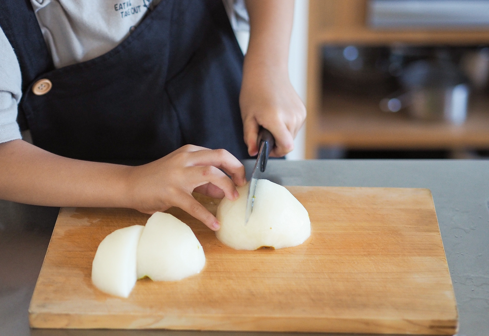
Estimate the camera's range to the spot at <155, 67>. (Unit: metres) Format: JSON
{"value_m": 0.765}
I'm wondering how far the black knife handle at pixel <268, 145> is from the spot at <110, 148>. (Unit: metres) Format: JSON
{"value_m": 0.199}
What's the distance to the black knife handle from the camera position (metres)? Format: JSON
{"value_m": 0.686}
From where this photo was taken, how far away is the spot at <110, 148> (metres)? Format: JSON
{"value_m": 0.793}
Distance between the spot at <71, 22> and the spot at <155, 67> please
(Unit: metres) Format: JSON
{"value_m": 0.097}
